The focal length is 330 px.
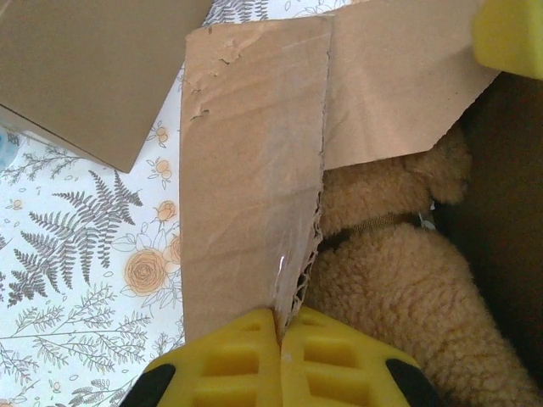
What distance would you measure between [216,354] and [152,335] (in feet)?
0.804

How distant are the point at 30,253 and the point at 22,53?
0.208 meters

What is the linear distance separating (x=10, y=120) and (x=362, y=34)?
248 millimetres

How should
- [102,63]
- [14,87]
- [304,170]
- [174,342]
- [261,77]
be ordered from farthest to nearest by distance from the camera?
[174,342], [102,63], [14,87], [261,77], [304,170]

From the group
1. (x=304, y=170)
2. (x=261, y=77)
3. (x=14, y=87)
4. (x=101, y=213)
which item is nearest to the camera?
(x=304, y=170)

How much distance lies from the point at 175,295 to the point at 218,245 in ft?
0.648

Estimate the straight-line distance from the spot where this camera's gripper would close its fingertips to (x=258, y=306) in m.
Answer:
0.010

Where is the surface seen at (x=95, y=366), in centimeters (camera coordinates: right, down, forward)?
(-15.5, 14.1, 28.3)

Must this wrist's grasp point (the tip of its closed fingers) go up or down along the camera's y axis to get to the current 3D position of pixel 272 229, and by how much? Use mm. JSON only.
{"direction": "up", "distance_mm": 26}

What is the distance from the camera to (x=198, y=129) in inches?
5.23

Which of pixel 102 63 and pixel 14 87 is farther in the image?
pixel 102 63

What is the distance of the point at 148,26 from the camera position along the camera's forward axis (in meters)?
0.275

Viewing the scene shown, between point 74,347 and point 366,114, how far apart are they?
31.2 centimetres

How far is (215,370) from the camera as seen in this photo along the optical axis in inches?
2.76

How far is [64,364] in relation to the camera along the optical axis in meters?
0.288

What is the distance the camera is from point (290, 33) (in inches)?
5.18

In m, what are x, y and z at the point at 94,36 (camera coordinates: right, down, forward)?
(-0.126, -0.117, 0.229)

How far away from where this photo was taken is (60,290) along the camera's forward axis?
0.997 feet

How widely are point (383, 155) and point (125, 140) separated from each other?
0.250 meters

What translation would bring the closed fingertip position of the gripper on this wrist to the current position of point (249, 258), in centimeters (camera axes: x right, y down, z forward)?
(-1.0, -1.7, 1.4)

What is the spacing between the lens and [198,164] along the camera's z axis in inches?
5.05

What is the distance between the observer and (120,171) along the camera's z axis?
32.4 cm

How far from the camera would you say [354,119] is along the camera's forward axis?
0.439 feet

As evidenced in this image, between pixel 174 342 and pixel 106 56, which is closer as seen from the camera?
pixel 106 56

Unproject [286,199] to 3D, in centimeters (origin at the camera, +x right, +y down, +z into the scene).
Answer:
(0.4, -0.1, 10.2)

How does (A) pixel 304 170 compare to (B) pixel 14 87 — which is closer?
(A) pixel 304 170

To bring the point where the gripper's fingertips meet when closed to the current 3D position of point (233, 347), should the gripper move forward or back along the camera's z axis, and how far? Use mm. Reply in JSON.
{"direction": "back", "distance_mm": 23}
